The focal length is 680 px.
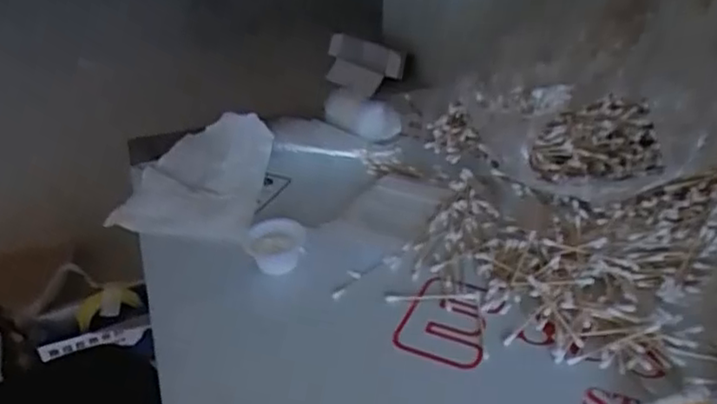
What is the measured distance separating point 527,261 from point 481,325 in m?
0.080

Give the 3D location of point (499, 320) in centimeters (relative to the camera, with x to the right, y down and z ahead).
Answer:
(11.0, 9.3, 52.0)

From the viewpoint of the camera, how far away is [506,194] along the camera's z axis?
0.658 metres

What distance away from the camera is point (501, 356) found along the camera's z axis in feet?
1.620

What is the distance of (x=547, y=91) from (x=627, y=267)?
0.211 metres

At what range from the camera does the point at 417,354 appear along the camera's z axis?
1.661ft

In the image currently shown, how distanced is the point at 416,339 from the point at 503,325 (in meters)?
0.069

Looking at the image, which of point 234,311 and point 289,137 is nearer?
point 234,311

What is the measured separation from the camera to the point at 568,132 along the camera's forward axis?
679mm

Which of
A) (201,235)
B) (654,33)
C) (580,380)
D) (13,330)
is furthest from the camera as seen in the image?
(13,330)

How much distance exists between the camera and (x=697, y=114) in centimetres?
64.5

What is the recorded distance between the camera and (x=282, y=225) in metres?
0.608

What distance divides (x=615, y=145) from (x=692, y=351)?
0.841 feet

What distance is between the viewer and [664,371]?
47.3cm

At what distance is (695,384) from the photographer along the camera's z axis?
0.448 m

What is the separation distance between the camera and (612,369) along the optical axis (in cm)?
47.4

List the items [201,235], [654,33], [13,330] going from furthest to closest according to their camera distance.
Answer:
[13,330]
[654,33]
[201,235]

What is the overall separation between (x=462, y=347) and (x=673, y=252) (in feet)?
0.648

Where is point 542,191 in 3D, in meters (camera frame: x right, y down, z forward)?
(0.171, -0.009, 0.622)

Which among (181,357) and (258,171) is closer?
(181,357)

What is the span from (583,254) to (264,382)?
28.1 centimetres

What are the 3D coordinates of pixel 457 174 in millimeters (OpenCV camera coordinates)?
(99, -27, 672)

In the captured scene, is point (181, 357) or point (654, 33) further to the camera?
point (654, 33)
